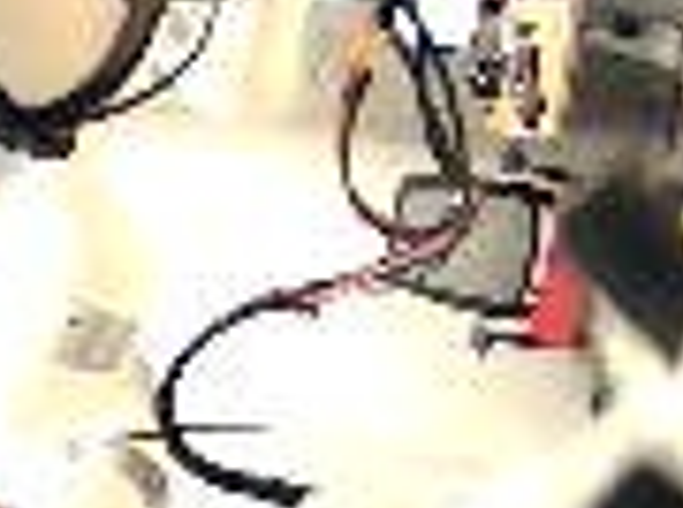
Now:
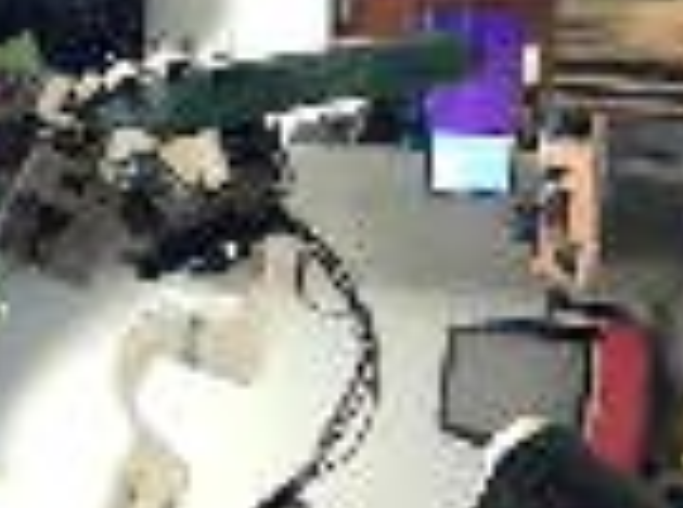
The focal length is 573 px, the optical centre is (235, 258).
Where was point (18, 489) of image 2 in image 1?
out of view
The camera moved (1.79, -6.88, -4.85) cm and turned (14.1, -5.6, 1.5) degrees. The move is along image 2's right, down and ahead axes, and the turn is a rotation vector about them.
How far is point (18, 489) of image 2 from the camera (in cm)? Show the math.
Match in image 1: out of view, so can't triangulate
Estimated depth ≈ 244.8 cm
